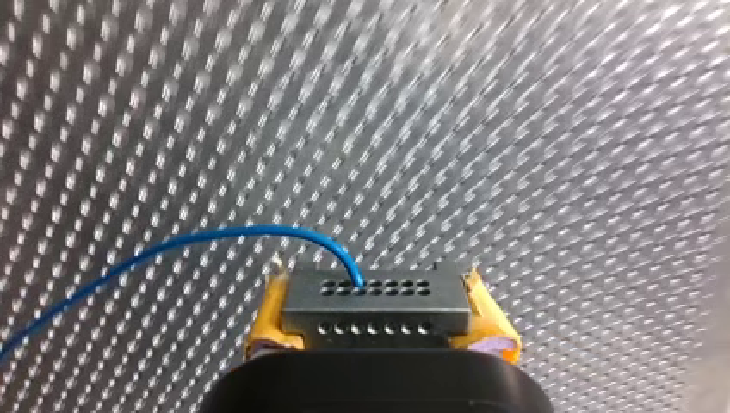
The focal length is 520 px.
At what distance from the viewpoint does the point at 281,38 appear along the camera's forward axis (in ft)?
1.020

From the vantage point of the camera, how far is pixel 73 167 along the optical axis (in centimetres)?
33.4

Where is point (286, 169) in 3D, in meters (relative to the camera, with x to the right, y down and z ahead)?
(-0.055, -0.035, 0.353)

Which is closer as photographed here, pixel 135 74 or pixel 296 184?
pixel 135 74

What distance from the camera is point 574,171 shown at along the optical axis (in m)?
0.384

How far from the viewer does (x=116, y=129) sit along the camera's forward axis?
0.325 meters

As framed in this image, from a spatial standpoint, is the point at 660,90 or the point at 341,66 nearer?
the point at 341,66

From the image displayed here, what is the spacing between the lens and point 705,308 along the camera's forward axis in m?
0.474

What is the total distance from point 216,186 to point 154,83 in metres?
0.075

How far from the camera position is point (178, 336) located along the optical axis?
41.1cm

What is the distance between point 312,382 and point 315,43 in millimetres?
271

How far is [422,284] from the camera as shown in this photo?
0.403ft

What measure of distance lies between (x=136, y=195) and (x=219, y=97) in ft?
0.293

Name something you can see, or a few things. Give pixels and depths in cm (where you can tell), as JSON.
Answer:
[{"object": "perforated table", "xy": [517, 129], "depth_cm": 36.0}, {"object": "grey connector", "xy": [376, 291], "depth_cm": 12.1}, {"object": "blue cable", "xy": [214, 236]}]

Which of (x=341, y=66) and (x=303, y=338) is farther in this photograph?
(x=341, y=66)

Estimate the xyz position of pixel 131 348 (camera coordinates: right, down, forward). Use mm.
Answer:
(-187, 101, 414)

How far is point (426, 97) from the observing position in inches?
13.39

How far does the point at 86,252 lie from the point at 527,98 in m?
0.322
